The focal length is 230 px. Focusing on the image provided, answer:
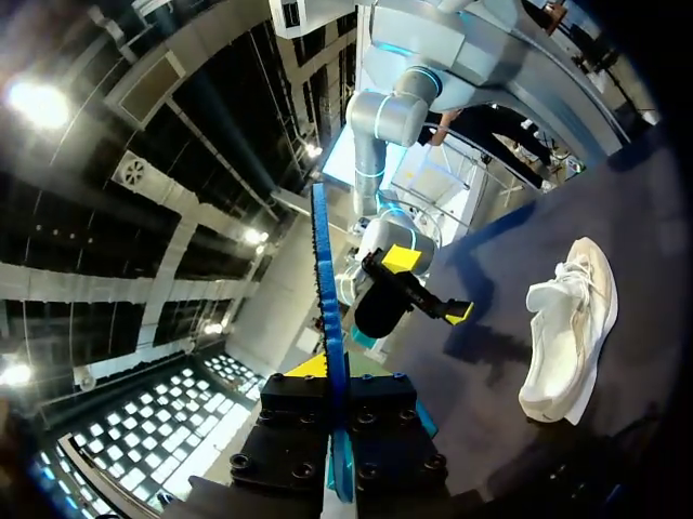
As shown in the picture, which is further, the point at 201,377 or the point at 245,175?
the point at 201,377

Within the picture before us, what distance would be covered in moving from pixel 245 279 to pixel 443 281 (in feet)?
23.777

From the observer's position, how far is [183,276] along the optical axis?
183.38 inches

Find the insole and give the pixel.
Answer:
(326, 281)

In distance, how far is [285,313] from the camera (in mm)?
7296

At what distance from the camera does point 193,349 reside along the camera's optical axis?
6074 millimetres

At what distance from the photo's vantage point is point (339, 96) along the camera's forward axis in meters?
5.304

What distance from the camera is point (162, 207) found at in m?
3.179

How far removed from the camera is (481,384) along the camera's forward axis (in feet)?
1.218

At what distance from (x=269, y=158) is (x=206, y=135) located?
2.238m

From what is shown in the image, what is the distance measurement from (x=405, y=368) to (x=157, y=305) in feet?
18.372

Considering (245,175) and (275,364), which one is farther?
(275,364)

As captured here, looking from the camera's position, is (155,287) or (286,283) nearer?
(155,287)

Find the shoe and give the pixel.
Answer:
(567,325)

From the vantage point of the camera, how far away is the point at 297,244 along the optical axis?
292.97 inches

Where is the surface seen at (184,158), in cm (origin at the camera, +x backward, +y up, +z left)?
(-309.7, 195.3, 290.8)

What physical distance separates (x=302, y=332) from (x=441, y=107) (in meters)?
7.402

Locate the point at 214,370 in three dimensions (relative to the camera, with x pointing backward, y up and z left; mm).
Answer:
(-6145, -3503, 4275)

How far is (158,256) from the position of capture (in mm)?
3600
